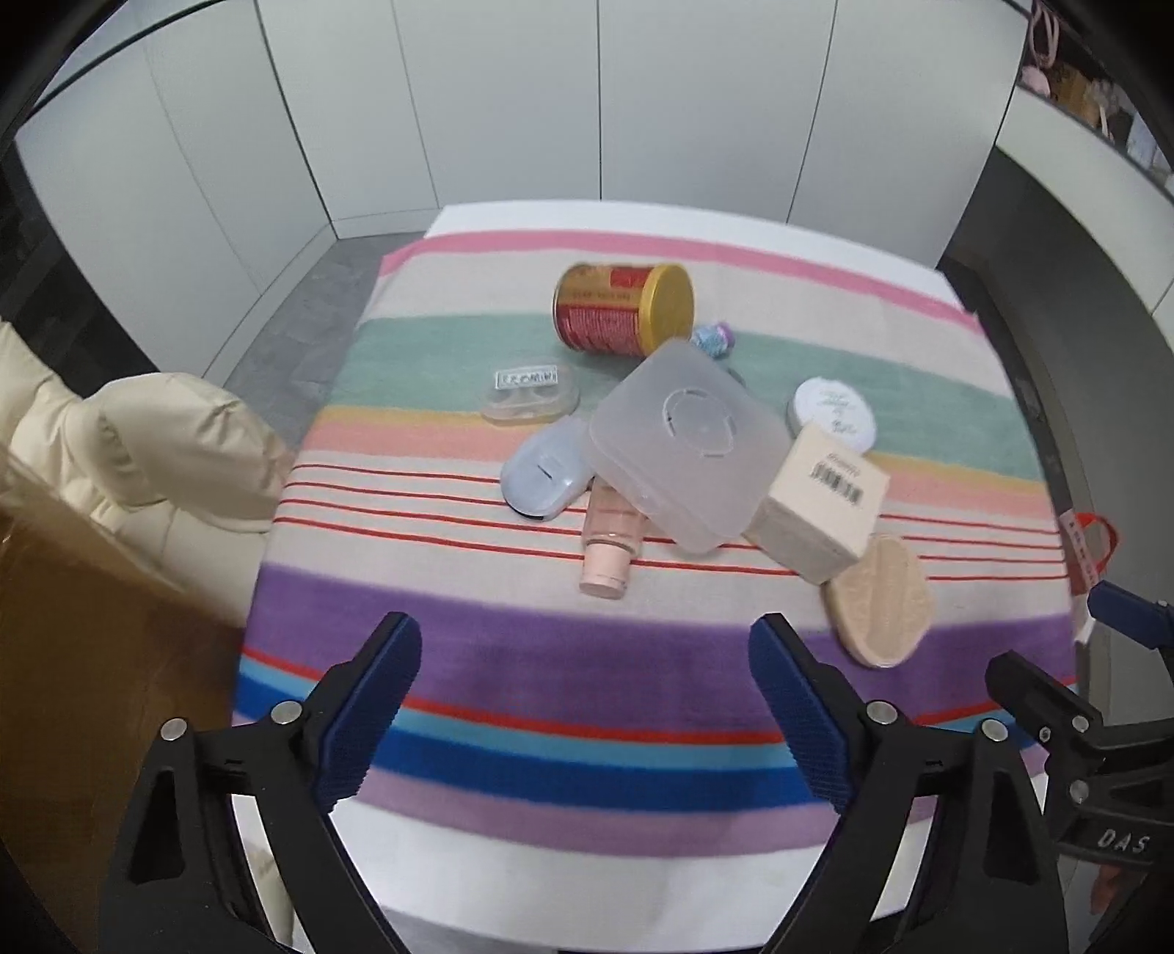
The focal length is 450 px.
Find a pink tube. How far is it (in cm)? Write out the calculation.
Location: (611, 540)
Edges: (582, 535), (640, 547)
Size in the image = sqrt((640 - 582)**2 + (547 - 535)**2) = 59 px
Actual size ~ 2.6 cm
Distance from the camera = focal length * actual size / size in the image = 450 * 2.6 / 59 = 19.8 cm
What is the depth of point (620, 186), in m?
0.912
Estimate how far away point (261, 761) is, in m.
0.053
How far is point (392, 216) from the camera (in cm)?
109.2
